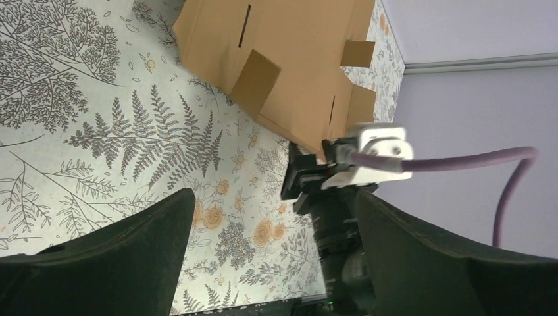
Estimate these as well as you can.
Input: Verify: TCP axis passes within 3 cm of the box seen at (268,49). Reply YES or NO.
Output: NO
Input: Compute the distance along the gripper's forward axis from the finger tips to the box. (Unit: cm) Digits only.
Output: 28.3
